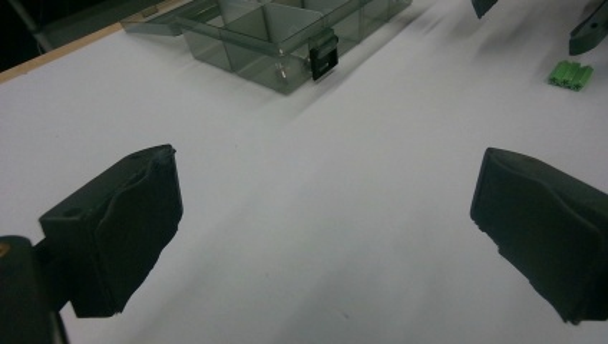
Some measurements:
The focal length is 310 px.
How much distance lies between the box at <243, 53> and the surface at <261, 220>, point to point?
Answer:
Looks like 14.1 cm.
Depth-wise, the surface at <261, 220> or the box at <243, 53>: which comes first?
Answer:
It looks like the surface at <261, 220> is nearer.
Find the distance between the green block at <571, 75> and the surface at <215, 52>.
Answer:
~25.9 cm
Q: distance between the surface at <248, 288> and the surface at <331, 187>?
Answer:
They're about 6.8 cm apart.
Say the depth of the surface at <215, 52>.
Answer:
The camera is 26.4 cm from the surface at <215, 52>.
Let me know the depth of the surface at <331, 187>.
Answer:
The camera is 17.1 cm from the surface at <331, 187>.
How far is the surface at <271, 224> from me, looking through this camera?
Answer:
I'd say 15.9 cm.
